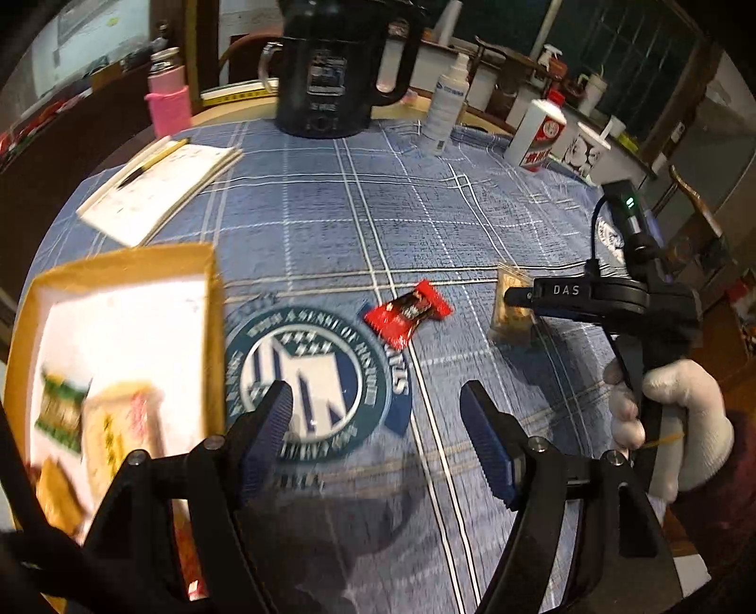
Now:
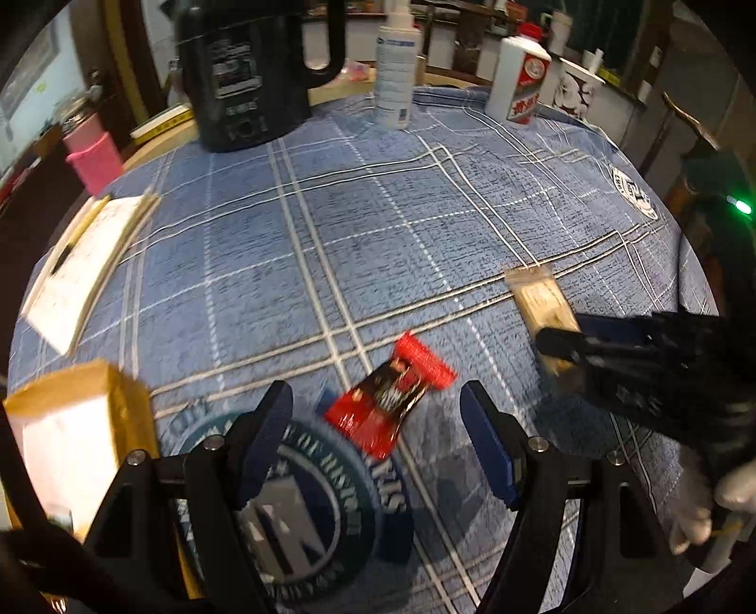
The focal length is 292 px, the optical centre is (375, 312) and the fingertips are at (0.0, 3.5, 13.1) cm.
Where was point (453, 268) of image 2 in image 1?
[457, 254]
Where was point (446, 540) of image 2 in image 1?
[433, 426]
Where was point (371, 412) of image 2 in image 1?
[397, 317]
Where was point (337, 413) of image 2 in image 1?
[372, 316]
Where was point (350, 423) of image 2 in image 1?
[382, 322]
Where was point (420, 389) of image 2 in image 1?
[429, 310]
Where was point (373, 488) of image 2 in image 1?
[388, 372]
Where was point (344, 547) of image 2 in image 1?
[360, 414]
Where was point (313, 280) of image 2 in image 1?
[364, 239]
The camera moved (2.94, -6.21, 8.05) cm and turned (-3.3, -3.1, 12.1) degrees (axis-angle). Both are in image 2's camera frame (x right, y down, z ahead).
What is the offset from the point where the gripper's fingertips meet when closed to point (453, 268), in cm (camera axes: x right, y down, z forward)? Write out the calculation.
Same point in image 1: (457, 254)
Lens distortion: small
With the camera's turn undone = (457, 254) rotated by (3.3, 3.1, -12.1) degrees = (459, 217)
Disparity in y = 217 − 268 = -51 px
Pixels from centre = 217 − 312 = -95 px
Depth = (focal length × move down − pixels from centre × move ahead) / disparity = (292 × (-6.21) − (-95) × 8.05) / (-51) = (-1813.32 − (-764.75)) / (-51) = -1048.57 / (-51) = 20.6 cm
Right of the camera ≈ 5.7 cm
Down from the camera ≈ -3.2 cm
Offset = (right, down, depth) − fingertips = (5.7, -3.2, 20.6) − (0.0, 3.5, 13.1) = (5.7, -6.7, 7.5) cm
If I closed now, would that point be between the fingertips? no
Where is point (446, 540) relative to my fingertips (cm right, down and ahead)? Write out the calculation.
Same point in image 1: (433, 426)
Lens distortion: too large to triangulate
Depth by eye ≈ 11.4 cm
Right of the camera ≈ 3.7 cm
Down from the camera ≈ 11.9 cm
Offset = (right, down, depth) − fingertips = (3.7, 11.9, 11.4) − (0.0, 3.5, 13.1) = (3.7, 8.4, -1.7) cm
If I closed now, would that point be between the fingertips? no
